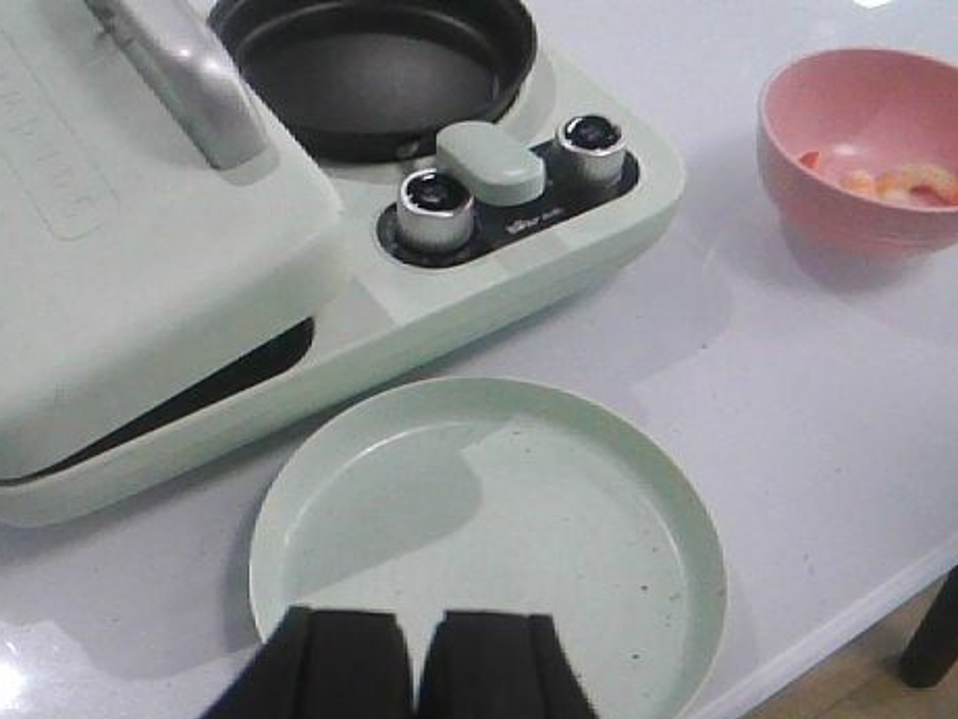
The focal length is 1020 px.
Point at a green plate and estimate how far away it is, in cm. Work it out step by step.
Location: (454, 493)
Opposite edges: (280, 472), (723, 610)
Size in the image = sqrt((723 - 280)^2 + (610 - 472)^2) = 464 px
Physical size ≈ 18.4 cm
Depth = focal length * physical size / size in the image = 1020 * 18.4 / 464 = 40.4 cm
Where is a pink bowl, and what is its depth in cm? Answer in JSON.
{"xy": [869, 109], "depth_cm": 56.1}
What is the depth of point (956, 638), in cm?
115.8
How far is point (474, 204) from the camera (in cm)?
45.5
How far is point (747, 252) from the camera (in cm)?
53.7
